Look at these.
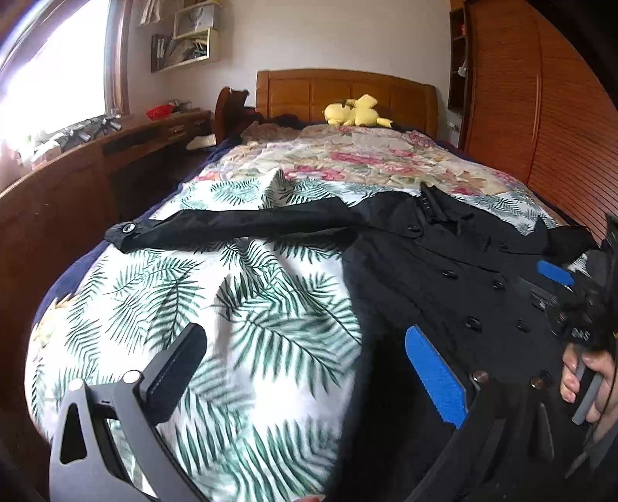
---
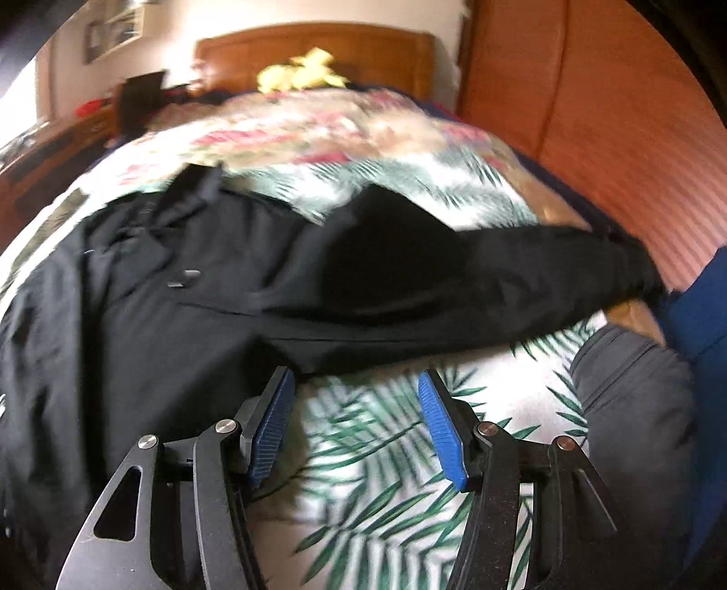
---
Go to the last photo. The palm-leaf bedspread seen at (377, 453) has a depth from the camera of 14 cm.
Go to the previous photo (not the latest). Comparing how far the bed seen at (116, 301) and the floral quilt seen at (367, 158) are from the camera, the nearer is the bed.
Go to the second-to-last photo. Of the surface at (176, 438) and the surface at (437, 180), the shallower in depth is the surface at (176, 438).
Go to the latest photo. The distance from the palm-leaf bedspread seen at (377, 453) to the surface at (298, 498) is 5 cm.
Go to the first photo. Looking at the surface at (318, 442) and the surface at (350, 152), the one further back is the surface at (350, 152).
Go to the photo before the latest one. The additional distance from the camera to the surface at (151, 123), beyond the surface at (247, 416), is 82 cm.
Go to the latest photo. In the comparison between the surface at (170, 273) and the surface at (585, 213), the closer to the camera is the surface at (170, 273).
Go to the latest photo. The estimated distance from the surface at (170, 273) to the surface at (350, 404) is 20 cm.
